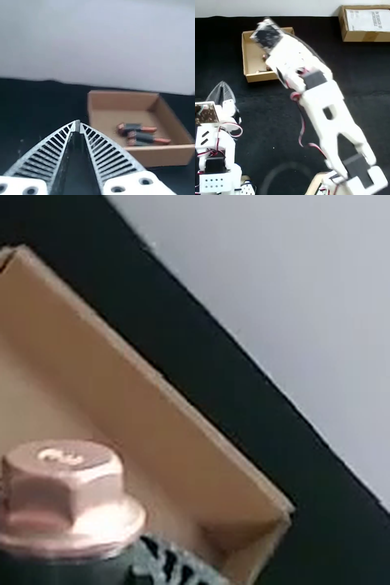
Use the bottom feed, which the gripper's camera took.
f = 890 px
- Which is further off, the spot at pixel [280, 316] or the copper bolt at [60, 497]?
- the spot at pixel [280, 316]
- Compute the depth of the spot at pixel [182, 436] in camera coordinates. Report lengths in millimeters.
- 358 millimeters
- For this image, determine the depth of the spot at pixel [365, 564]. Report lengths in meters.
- 0.431 meters
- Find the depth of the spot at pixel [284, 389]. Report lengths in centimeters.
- 44.2 centimeters
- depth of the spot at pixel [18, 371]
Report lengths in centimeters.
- 36.2 centimeters
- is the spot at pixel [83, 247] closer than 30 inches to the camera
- yep
